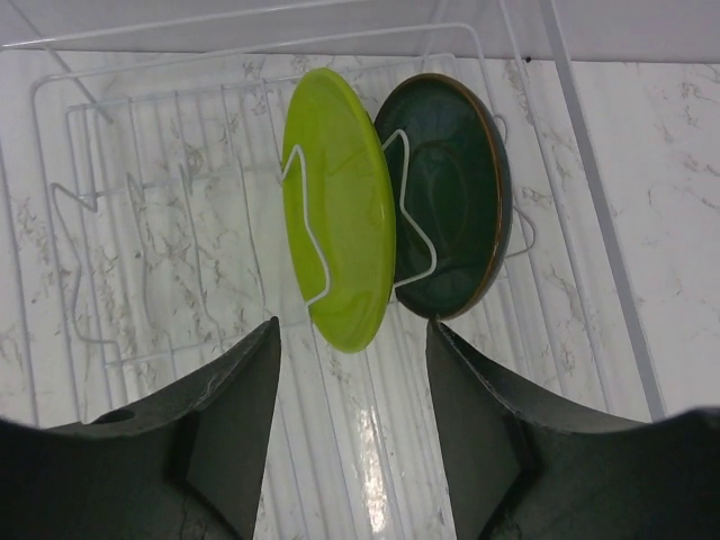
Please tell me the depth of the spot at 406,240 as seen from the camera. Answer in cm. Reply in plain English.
The spot at 406,240 is at a depth of 26.0 cm.
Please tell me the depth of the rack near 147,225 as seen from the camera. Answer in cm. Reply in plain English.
The rack near 147,225 is at a depth of 30.7 cm.
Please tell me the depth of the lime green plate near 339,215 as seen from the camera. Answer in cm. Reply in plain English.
The lime green plate near 339,215 is at a depth of 21.7 cm.
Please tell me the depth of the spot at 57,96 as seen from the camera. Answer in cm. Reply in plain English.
The spot at 57,96 is at a depth of 31.1 cm.
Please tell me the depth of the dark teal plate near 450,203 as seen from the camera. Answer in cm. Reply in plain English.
The dark teal plate near 450,203 is at a depth of 23.0 cm.
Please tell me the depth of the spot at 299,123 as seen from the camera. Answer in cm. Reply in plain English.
The spot at 299,123 is at a depth of 24.4 cm.
